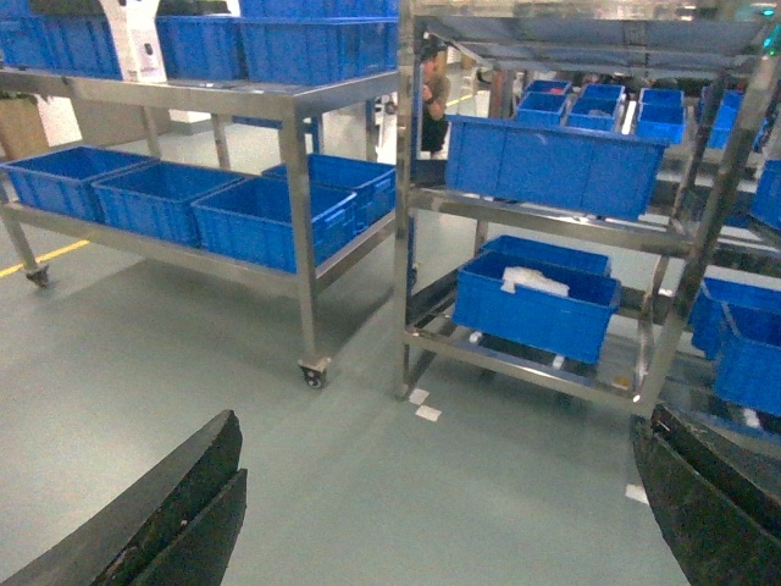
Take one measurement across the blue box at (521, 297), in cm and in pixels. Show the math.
Real span: about 40.6 cm
Endpoints: (458, 279), (608, 323)
Span in the image = sqrt((608 - 458)^2 + (323 - 279)^2) = 156 px
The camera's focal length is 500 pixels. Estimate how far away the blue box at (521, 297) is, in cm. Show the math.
Depth = focal length * real span / span in the image = 500 * 40.6 / 156 = 130.1 cm
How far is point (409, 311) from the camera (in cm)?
139.6
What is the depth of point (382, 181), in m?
1.76
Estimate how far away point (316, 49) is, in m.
1.35
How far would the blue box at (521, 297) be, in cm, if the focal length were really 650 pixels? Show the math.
Depth = focal length * real span / span in the image = 650 * 40.6 / 156 = 169.2 cm
